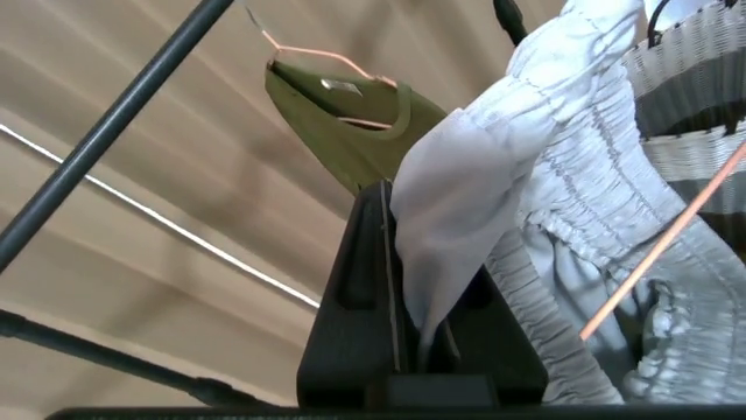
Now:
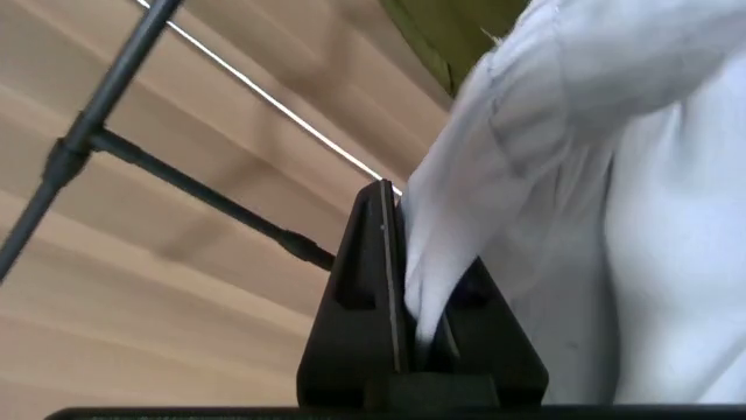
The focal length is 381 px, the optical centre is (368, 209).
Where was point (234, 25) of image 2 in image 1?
[142, 166]
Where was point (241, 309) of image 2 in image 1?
out of view
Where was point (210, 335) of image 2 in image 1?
out of view
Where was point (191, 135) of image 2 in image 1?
[90, 275]
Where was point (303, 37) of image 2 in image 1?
[214, 173]
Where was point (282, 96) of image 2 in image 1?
[192, 227]
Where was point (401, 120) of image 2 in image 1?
[314, 236]
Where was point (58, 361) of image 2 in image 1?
out of view
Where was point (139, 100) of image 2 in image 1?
[27, 246]
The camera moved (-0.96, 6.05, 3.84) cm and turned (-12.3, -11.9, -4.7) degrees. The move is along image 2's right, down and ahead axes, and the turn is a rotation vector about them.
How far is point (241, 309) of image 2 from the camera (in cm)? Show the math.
In image 1: out of view, so can't triangulate
Estimated depth ≈ 86.9 cm
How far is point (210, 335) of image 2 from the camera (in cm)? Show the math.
In image 1: out of view, so can't triangulate
Estimated depth ≈ 87.4 cm
